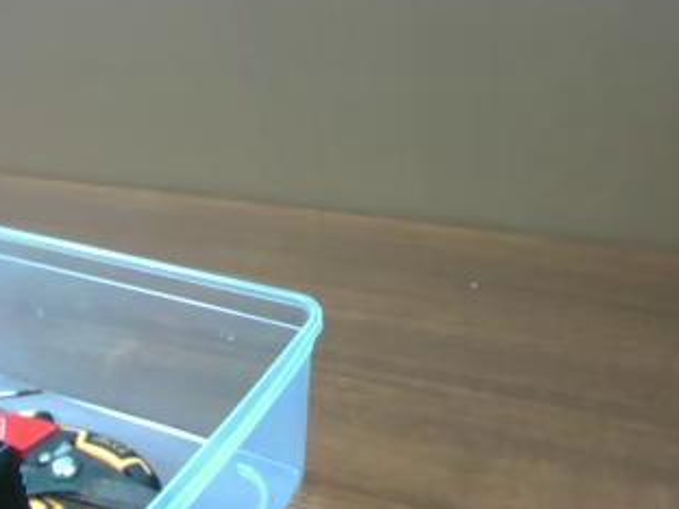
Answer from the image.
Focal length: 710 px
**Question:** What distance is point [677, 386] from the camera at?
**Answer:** Roughly 42.7 centimetres from the viewpoint.

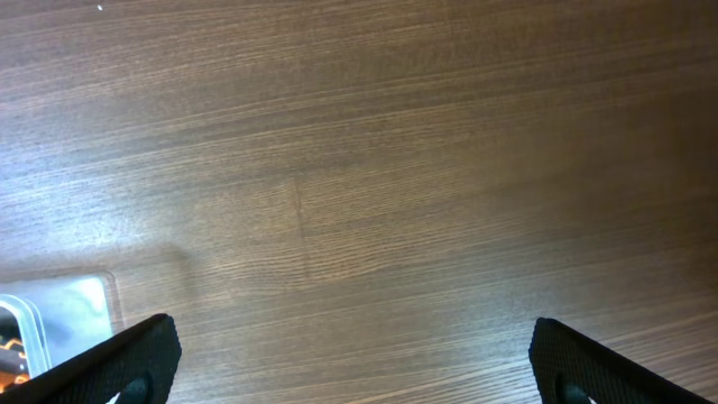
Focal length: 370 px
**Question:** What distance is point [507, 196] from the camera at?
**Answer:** Roughly 34.4 centimetres from the viewpoint.

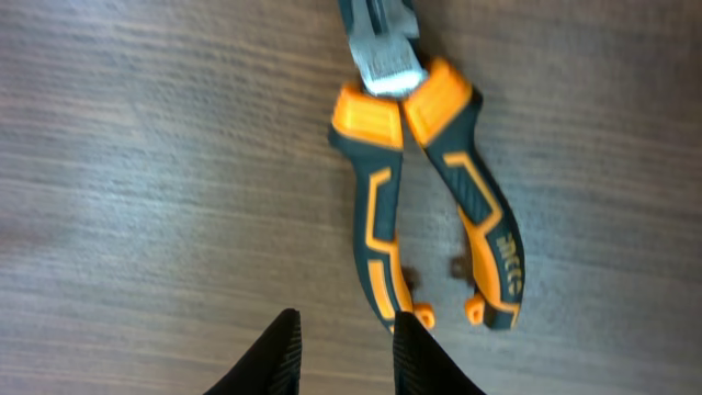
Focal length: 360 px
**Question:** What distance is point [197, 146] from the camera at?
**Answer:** Roughly 11.9 centimetres from the viewpoint.

